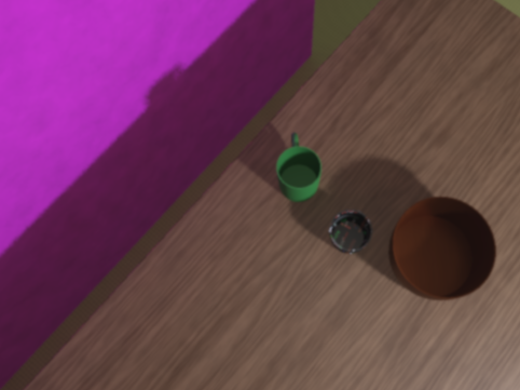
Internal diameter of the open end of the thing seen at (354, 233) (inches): 2.5
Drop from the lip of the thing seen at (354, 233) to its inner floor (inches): 2.0
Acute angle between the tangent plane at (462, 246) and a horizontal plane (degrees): 1
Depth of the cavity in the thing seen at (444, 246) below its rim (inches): 3.3
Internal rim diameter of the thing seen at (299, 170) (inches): 2.7
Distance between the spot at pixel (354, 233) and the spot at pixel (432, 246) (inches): 5.2
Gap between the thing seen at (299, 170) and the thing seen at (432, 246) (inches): 5.5
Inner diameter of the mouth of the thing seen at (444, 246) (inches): 6.1
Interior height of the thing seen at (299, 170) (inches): 3.1
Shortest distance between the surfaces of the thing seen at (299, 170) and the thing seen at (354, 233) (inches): 2.2
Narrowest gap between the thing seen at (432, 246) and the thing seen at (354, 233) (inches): 1.2
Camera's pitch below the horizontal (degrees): 73
